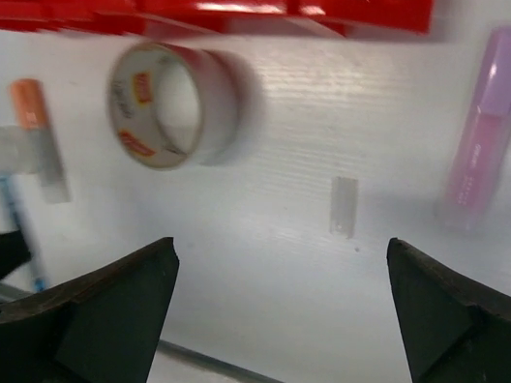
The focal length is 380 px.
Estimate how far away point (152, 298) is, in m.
0.124
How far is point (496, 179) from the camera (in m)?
0.224
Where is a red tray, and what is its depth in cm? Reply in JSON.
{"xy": [99, 1], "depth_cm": 20.7}
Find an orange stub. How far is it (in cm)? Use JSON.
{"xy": [26, 91], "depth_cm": 34.2}
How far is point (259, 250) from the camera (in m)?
0.302
